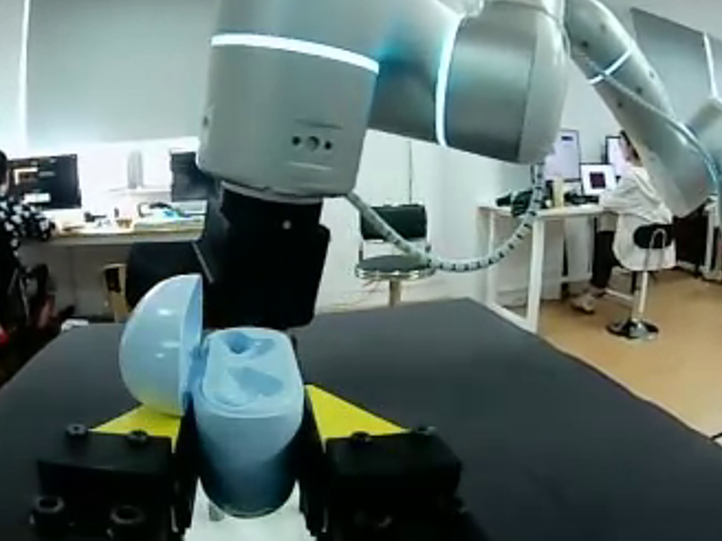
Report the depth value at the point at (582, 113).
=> 3.150 m
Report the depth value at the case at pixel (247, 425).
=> 0.094 m
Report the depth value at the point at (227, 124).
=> 0.219 m
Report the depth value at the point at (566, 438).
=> 0.368 m
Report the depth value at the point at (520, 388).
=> 0.470 m
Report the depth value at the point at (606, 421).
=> 0.386 m
